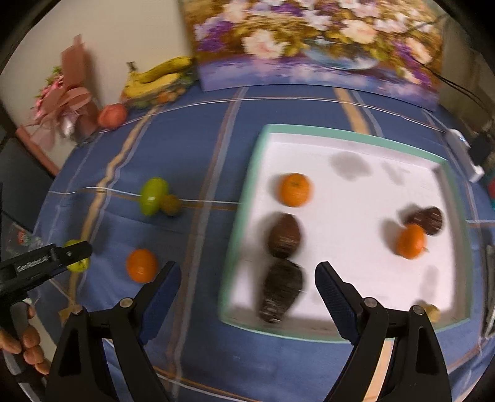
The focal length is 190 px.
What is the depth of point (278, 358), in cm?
12.9
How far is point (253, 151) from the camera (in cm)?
24.2
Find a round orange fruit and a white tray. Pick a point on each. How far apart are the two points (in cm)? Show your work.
Round orange fruit: at (294, 190), depth ≈ 17.4 cm
White tray: at (368, 180), depth ≈ 19.2 cm
Gap across the image ≈ 10.3 cm
Depth gap = 19.2 − 17.4 = 1.8 cm
Straight-line distance = √(gap across the image² + depth gap²) = √(10.3² + 1.8²) = 10.5 cm
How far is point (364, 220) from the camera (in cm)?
17.3
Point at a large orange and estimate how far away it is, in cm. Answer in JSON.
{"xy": [141, 264], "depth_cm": 16.7}
